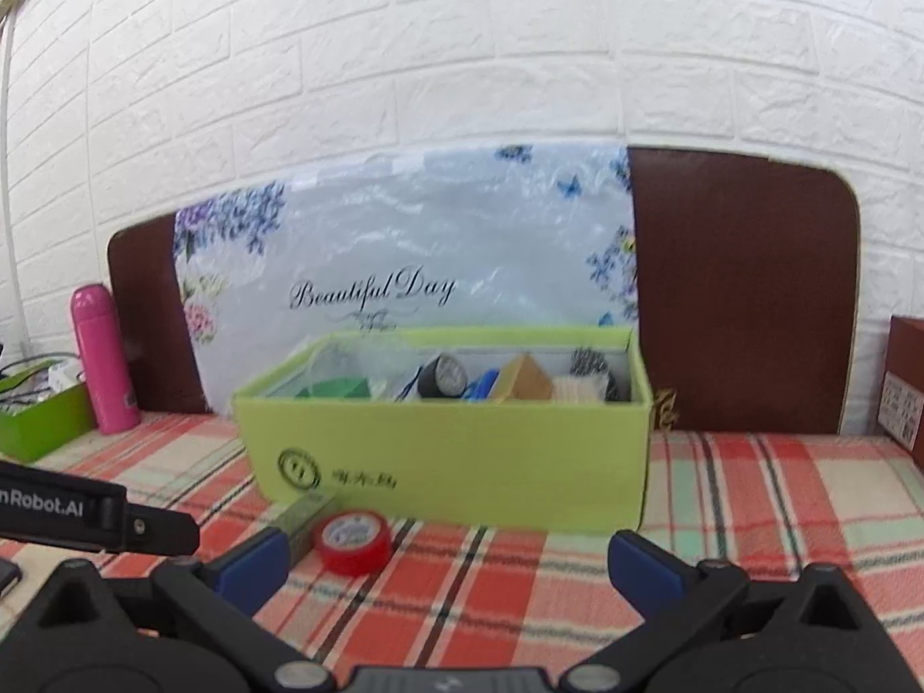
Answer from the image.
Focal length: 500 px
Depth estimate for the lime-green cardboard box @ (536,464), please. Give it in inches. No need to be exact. 11 in.
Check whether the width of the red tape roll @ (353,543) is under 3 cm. No.
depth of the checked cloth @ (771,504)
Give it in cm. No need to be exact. 28 cm.
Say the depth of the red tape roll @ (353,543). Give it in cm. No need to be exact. 28 cm.
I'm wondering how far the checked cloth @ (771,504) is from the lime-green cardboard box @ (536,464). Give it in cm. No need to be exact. 17 cm.
